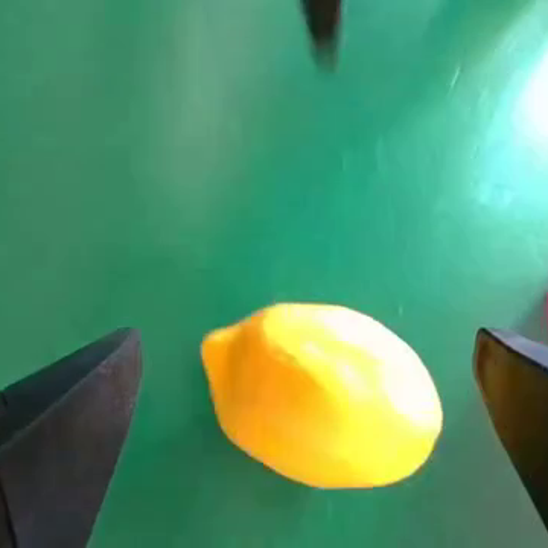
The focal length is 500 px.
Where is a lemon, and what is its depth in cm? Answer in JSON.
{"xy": [321, 395], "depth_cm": 11.6}
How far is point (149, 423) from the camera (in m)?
0.159
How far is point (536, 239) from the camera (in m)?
0.221
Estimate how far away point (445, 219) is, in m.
0.212
